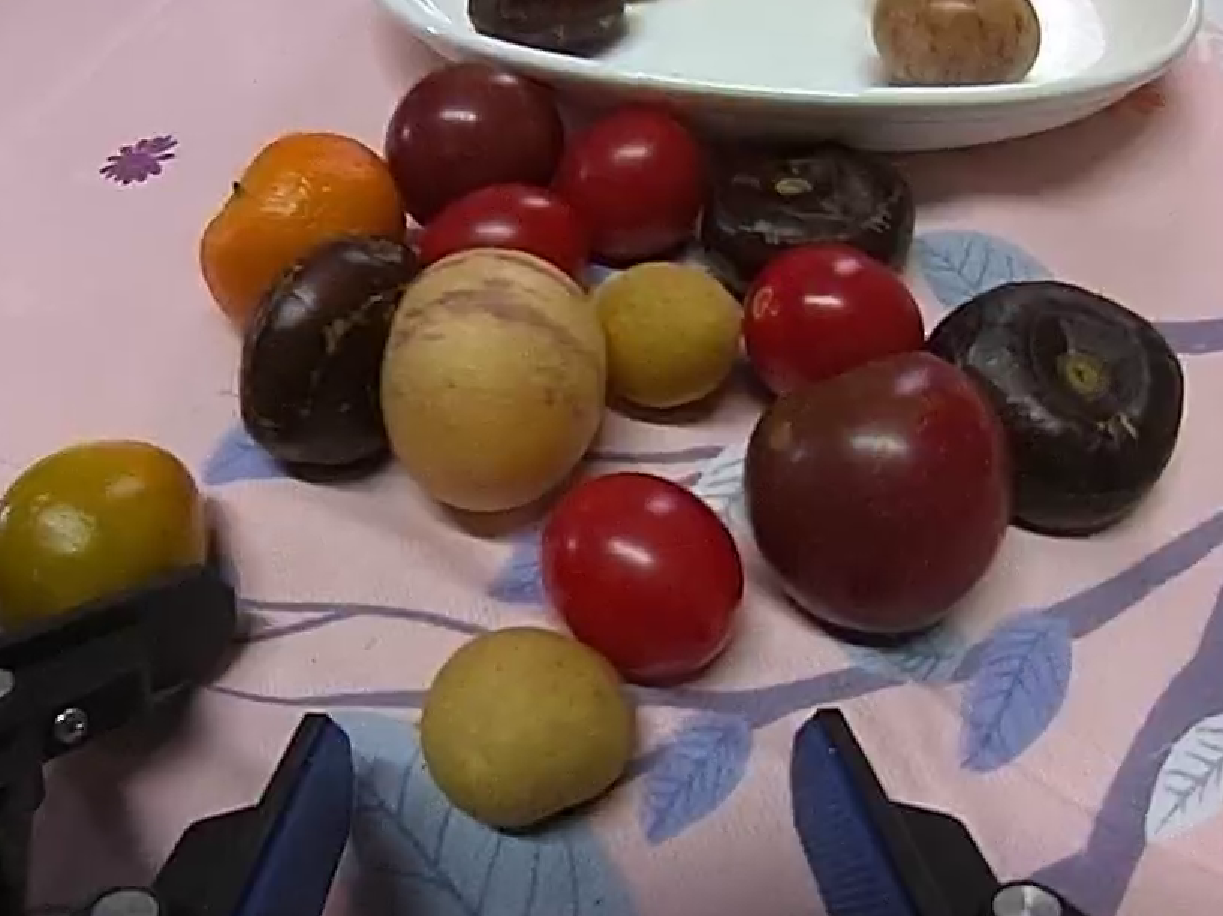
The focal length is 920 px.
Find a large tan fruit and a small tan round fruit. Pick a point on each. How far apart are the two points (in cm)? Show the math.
Large tan fruit: at (494, 368), depth ~ 13.2 cm
Small tan round fruit: at (527, 720), depth ~ 11.4 cm
Offset in the image plane ~ 4.7 cm
Depth offset = 13.2 - 11.4 = 1.8 cm
Total distance = sqrt(offset in the image plane**2 + depth offset**2) = sqrt(4.7**2 + 1.8**2) = 5.0 cm
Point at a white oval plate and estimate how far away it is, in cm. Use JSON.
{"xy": [759, 30], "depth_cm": 23.2}
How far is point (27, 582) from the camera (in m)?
0.13
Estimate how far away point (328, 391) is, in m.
0.15
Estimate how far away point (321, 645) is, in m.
0.15
